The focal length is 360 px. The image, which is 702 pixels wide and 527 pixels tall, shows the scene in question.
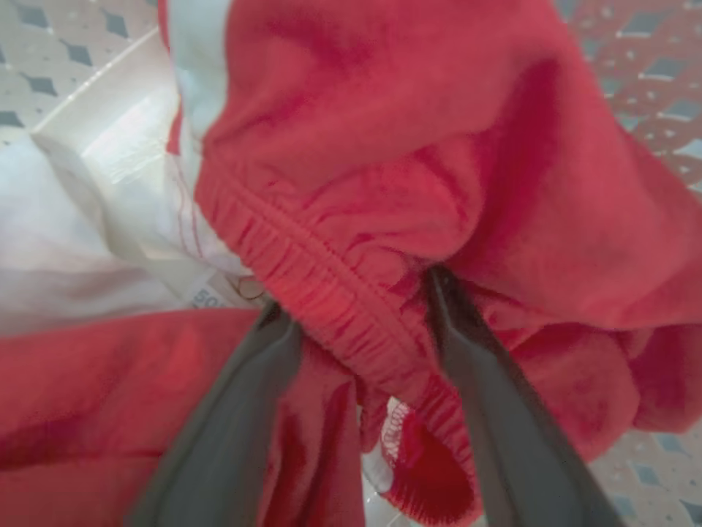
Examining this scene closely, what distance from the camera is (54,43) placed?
98 millimetres

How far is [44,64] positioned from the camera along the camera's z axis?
0.102 meters

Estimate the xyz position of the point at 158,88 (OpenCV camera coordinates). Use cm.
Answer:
(-6.9, -6.2, 12.9)

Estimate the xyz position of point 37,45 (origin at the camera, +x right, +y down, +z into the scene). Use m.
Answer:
(-0.084, -0.058, 0.095)

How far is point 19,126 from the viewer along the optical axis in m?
0.112

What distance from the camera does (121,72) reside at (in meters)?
0.121

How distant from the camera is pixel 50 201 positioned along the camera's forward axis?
0.397ft

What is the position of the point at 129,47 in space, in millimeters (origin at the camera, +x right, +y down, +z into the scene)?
(-72, -70, 115)

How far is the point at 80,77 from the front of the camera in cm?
11.4

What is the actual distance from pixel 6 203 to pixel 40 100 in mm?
35

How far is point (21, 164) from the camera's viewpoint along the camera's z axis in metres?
0.117

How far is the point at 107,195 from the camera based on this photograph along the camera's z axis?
13.5 centimetres

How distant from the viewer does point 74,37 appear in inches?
3.97

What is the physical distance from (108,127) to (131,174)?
0.057 ft
